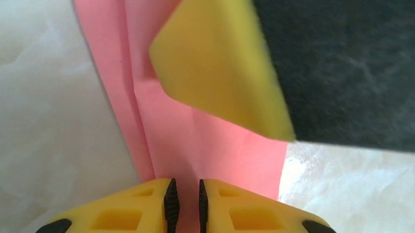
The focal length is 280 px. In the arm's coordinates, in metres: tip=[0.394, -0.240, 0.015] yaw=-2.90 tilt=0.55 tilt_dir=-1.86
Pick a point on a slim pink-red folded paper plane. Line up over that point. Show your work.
Slim pink-red folded paper plane: pixel (139, 25)
Where the gripper would land: (186, 191)
Gap right in the image ≈ -0.016 m
Gap up in the image ≈ 0.055 m
Image right, in the arm's axes = (cos(yaw), sin(yaw)) = (cos(-2.90), sin(-2.90)) = (-0.971, -0.239)
Image up, in the arm's axes = (-sin(yaw), cos(yaw)) = (0.239, -0.971)
Move = gap right · image right + gap up · image up = -0.016 · (-0.971, -0.239) + 0.055 · (0.239, -0.971) = (0.029, -0.050) m
New position = tip + move = (0.394, -0.240) + (0.029, -0.050) = (0.423, -0.290) m
Distance to move = √(0.029² + (-0.050)²) = 0.058 m
Lined up before the move (within 0.02 m)? 0.058 ≥ 0.02, so no
